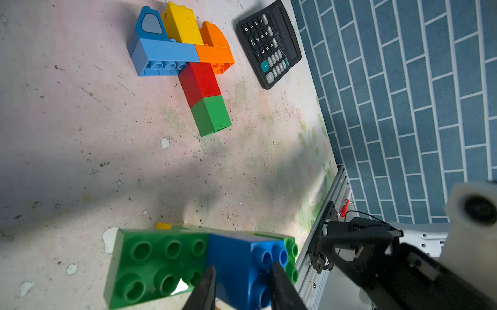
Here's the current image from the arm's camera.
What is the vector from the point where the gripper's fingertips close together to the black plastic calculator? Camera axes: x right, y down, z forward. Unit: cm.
[4.3, -29.7, 24.3]
